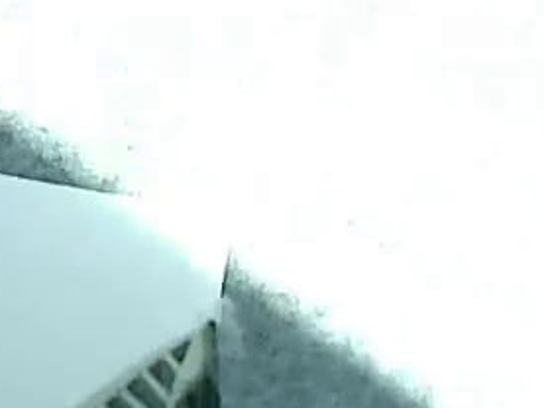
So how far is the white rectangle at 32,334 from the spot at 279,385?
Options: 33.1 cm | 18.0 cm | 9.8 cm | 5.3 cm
5.3 cm
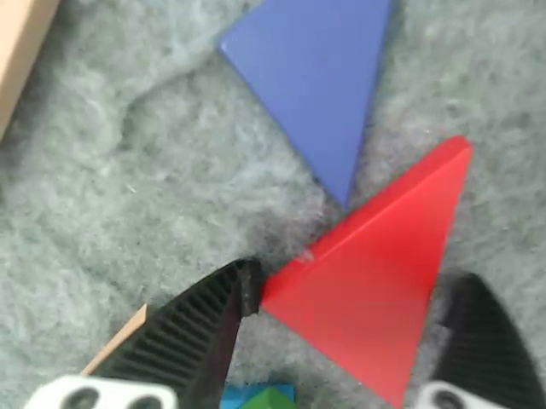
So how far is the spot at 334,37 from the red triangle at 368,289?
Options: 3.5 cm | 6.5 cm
6.5 cm
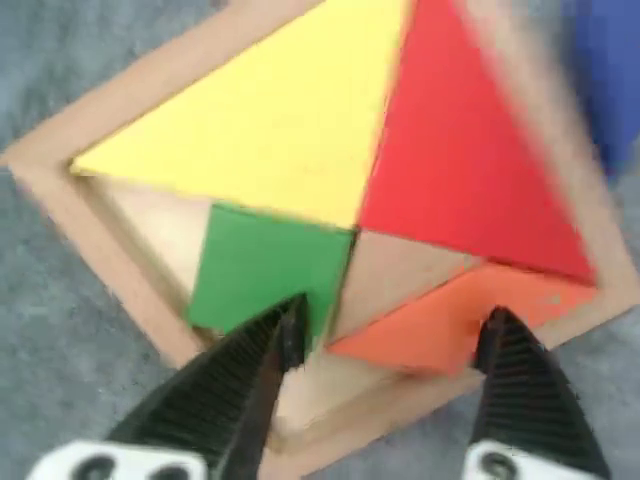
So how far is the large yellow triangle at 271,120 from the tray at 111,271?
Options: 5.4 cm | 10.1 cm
5.4 cm
